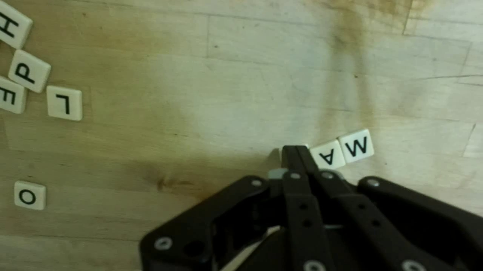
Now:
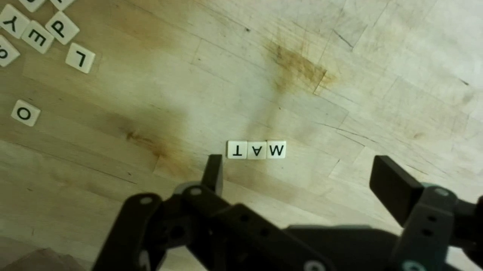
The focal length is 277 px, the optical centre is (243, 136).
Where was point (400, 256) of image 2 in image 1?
on the gripper
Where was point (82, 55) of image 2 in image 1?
[65, 98]
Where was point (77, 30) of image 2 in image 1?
[48, 67]
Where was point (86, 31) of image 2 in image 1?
[59, 64]
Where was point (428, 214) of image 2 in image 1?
on the gripper
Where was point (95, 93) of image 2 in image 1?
[100, 143]
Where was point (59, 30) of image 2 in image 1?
[25, 75]
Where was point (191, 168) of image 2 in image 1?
hidden
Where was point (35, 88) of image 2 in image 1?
[29, 161]
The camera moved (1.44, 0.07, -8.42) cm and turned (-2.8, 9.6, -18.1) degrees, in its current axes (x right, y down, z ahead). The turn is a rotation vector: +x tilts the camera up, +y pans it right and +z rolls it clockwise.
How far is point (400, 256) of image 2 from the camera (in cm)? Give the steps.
In image 1: it moves with the camera, so can't triangulate
Depth ≈ 7.2 cm
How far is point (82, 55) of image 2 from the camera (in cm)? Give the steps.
In image 1: (65, 98)
Lens distortion: small
Corrected for the turn = (65, 98) rotated by (2.8, -9.6, 18.1) degrees = (16, 9)
Disparity in x = 16 - 82 = -66 px
Pixels from centre = 16 - 243 = -227 px
Depth = (focal length * move right - pixels from centre * move ahead) / disparity = (277 * 1.44 - (-227) * (-8.42)) / (-66) = (398.88 - 1911.34) / (-66) = -1512.46 / (-66) = 22.9 cm
